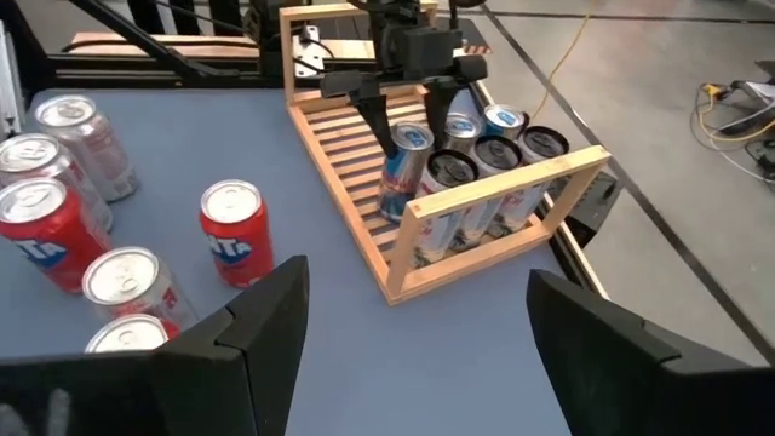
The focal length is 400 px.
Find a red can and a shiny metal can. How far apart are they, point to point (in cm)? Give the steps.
Red can: at (233, 213), depth ≈ 36.9 cm
Shiny metal can: at (413, 137), depth ≈ 45.1 cm
Offset across the image ≈ 19.3 cm
Depth offset = 45.1 - 36.9 = 8.2 cm
Total distance = √(offset across the image² + depth offset²) = √(19.3² + 8.2²) = 21.0 cm
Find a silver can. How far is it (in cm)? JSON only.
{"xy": [70, 120], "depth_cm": 41.8}
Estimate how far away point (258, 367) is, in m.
0.055
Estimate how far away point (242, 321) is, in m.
0.064
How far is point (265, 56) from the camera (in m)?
0.670
